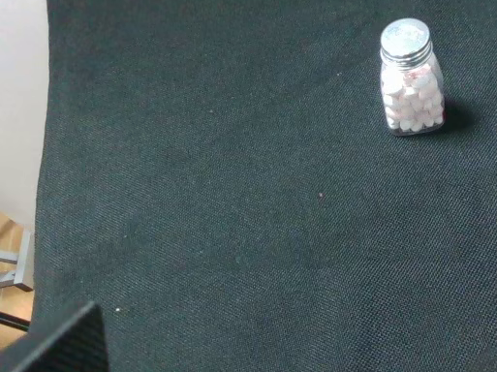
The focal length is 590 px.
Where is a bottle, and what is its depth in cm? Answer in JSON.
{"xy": [412, 78], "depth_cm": 39.2}
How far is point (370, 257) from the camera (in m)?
0.398
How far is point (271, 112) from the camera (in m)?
0.487
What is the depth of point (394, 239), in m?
0.401
